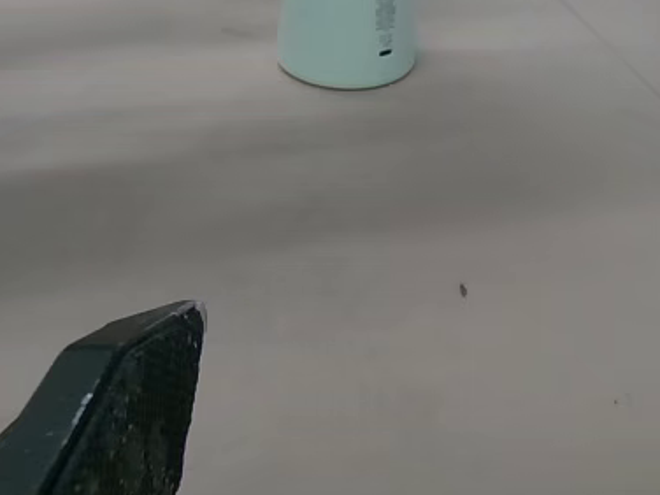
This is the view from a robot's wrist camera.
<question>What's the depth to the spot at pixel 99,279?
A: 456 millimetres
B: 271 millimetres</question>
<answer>B: 271 millimetres</answer>
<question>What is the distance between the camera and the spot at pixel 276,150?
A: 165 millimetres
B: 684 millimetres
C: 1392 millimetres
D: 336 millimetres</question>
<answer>D: 336 millimetres</answer>
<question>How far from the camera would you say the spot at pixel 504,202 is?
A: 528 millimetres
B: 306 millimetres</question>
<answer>B: 306 millimetres</answer>
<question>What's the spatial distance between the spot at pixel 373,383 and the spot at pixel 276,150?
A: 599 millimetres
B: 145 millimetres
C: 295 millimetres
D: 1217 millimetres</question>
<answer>B: 145 millimetres</answer>
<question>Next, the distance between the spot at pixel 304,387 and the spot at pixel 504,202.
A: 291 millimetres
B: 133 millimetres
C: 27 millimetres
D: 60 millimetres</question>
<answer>B: 133 millimetres</answer>
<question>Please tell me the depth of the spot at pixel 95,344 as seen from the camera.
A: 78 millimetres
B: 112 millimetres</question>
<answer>A: 78 millimetres</answer>
